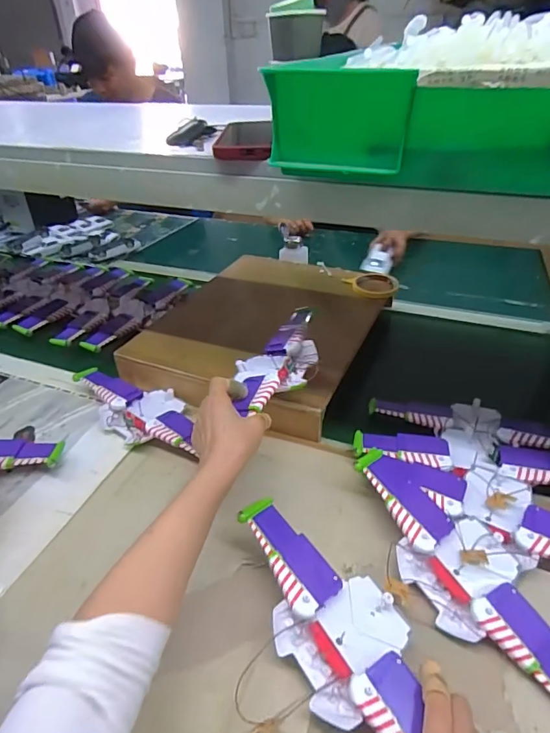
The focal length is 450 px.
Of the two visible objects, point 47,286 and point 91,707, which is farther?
point 47,286

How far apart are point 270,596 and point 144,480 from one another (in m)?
0.23

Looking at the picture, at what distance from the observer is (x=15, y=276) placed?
108.5 centimetres

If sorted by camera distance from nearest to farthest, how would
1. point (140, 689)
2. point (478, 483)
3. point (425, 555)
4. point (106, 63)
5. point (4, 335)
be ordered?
point (140, 689), point (425, 555), point (478, 483), point (4, 335), point (106, 63)

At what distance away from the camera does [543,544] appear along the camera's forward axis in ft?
1.52

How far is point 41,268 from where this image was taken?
113.6 cm

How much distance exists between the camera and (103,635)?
31.0 centimetres

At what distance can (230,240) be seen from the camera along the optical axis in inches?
52.34

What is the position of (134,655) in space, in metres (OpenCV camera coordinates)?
(-0.099, 0.203, 0.319)

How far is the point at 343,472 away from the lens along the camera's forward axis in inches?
23.50

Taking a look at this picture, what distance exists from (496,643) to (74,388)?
0.67m

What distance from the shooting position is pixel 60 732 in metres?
0.26

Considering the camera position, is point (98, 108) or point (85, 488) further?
point (98, 108)

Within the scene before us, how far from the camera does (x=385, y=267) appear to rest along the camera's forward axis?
1.06m

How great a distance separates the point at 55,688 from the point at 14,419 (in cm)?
50.6

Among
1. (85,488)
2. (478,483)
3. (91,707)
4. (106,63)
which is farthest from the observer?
(106,63)

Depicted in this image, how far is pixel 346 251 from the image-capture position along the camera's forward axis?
4.167ft

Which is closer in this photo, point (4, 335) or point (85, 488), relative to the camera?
point (85, 488)

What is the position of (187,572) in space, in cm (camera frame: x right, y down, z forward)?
(-7.6, 17.8, 39.3)

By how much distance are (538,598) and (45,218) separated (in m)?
1.55

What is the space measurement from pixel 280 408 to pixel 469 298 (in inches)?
22.37

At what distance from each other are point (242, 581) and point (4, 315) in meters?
0.77

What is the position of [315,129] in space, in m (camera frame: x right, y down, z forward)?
(0.034, -0.198, 0.379)
